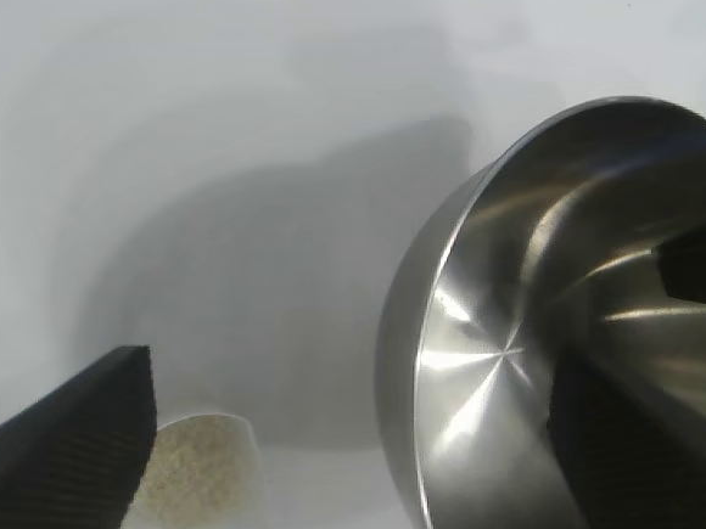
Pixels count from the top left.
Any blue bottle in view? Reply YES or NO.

NO

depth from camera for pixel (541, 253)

about 325 mm

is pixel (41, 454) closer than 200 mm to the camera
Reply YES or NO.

YES

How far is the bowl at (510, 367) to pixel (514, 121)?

about 149 mm

